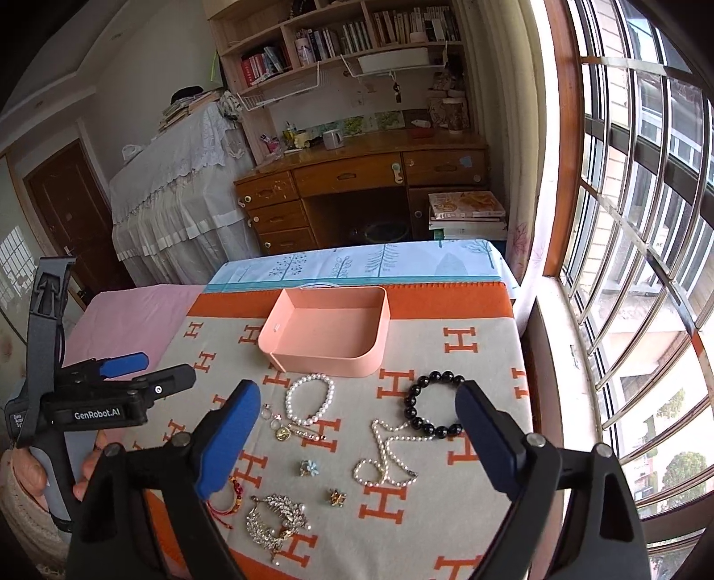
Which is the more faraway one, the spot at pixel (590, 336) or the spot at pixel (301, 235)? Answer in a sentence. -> Comparing the spot at pixel (301, 235) and the spot at pixel (590, 336), the more distant object is the spot at pixel (301, 235).
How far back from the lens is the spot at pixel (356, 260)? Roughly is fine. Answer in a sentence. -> The spot at pixel (356, 260) appears at a camera distance of 544 millimetres.
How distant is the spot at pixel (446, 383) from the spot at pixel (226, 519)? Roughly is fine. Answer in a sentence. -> From the spot at pixel (226, 519) to the spot at pixel (446, 383) it is 335 millimetres.
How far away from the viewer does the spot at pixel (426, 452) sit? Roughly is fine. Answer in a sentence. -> The spot at pixel (426, 452) is at a depth of 264 millimetres.
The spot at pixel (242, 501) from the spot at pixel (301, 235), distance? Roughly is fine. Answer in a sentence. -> The real-world distance between the spot at pixel (242, 501) and the spot at pixel (301, 235) is approximately 1267 millimetres.
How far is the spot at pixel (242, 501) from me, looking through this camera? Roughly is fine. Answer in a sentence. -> The camera sees the spot at pixel (242, 501) at a depth of 253 millimetres.
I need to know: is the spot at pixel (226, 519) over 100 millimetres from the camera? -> yes
